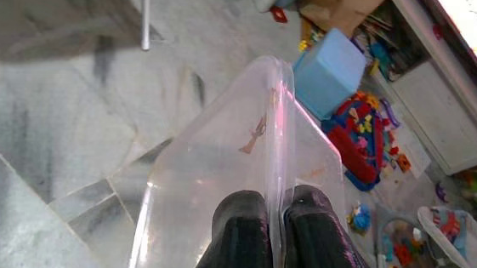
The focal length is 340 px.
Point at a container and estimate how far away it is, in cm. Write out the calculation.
Pixel: (328, 71)
Endpoints: (306, 52), (349, 96)
Size in the image = sqrt((349 - 306)**2 + (96 - 52)**2) = 62 px
True size ~ 22.1 cm
Depth = focal length * true size / size in the image = 340 * 22.1 / 62 = 121.2 cm
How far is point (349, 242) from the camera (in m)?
0.07
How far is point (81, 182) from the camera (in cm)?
78.8
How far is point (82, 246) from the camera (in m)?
0.75
